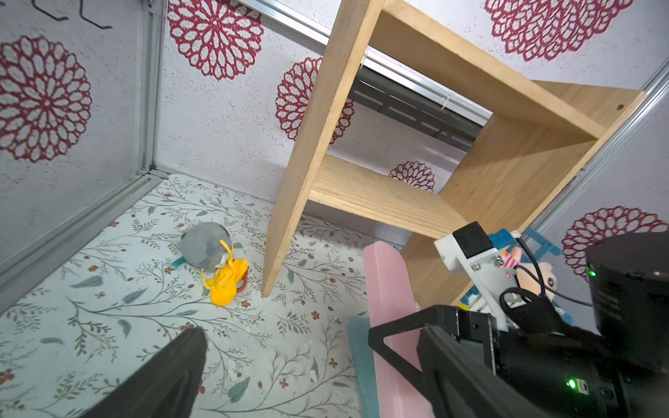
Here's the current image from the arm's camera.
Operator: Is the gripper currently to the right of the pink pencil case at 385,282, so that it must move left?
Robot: No
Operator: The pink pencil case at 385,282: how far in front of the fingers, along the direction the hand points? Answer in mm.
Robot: 133 mm
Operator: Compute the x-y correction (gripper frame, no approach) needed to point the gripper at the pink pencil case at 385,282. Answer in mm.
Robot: 74 mm right; 99 mm down
